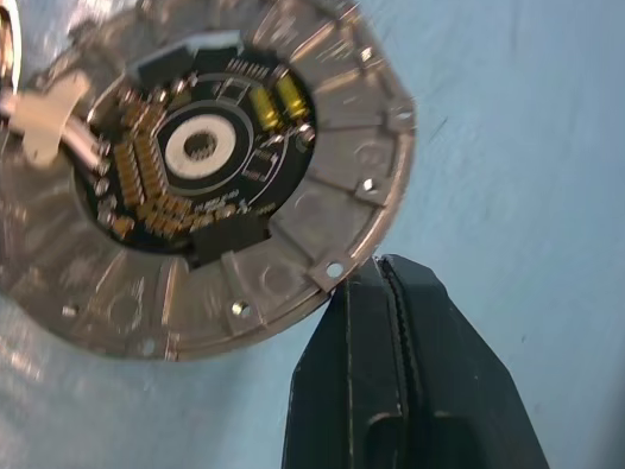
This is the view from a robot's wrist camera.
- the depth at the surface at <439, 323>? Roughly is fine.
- 0.07 meters
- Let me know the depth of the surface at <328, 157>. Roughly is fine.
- 0.09 meters
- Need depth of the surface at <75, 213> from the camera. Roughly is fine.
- 0.10 meters
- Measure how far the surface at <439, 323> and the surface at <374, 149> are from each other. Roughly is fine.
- 0.04 meters
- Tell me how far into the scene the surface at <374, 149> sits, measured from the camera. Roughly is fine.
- 0.09 meters
